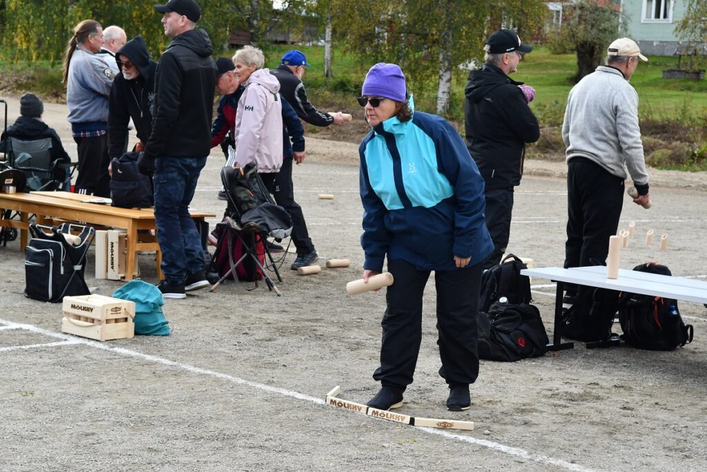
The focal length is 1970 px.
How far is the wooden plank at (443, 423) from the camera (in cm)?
994.3
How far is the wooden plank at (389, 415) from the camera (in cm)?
1012.8
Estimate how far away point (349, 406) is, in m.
10.47
